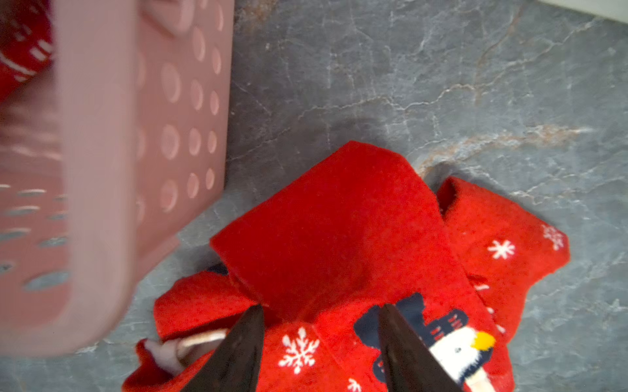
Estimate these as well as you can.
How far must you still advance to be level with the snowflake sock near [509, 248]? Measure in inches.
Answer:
Approximately 1.1 inches
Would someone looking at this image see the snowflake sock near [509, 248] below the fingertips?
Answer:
Nope
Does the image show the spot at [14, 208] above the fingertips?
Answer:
Yep
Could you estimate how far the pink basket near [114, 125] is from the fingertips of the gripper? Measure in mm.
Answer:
Approximately 92 millimeters
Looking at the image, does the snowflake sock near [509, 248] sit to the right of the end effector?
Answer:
Yep
